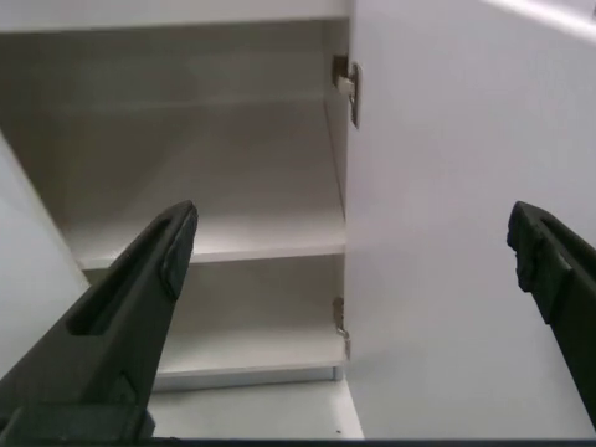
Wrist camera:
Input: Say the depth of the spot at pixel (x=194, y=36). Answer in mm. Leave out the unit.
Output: 789
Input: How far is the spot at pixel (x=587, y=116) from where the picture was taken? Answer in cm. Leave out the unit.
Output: 13.0
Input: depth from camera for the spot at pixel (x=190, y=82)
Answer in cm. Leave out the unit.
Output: 84.5
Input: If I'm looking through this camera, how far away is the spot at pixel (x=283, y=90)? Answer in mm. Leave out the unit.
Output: 865
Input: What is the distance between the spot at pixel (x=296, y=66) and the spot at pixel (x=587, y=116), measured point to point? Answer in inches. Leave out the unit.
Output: 29.8
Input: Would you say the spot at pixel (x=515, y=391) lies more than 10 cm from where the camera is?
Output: Yes.
